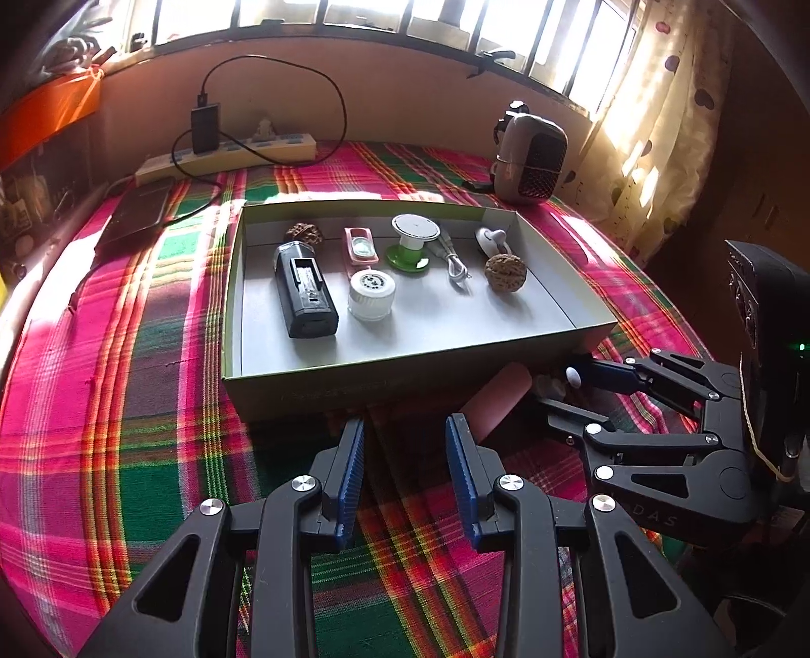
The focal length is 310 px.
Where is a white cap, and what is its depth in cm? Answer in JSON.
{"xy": [372, 289], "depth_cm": 17.4}
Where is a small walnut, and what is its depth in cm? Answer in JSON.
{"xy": [504, 270], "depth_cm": 21.6}
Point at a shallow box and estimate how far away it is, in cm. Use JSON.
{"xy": [443, 336], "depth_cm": 18.9}
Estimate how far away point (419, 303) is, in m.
0.20
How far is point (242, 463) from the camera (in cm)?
11.7
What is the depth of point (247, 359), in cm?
14.8
